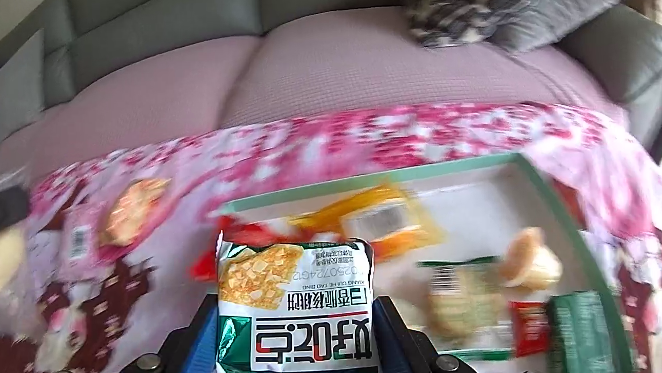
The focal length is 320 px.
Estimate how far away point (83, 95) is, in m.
0.812
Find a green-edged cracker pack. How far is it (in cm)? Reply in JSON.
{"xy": [295, 305], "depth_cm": 11.0}
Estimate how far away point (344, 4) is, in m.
0.731
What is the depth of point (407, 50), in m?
0.452
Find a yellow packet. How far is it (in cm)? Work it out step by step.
Pixel: (381, 215)
Endpoints: (356, 193), (377, 260)
Size in pixels = sqrt((377 - 356)**2 + (260 - 193)**2) = 70 px
True size ~ 5.0 cm
Distance = focal length * true size / size in pixels = 320 * 5.0 / 70 = 22.9 cm
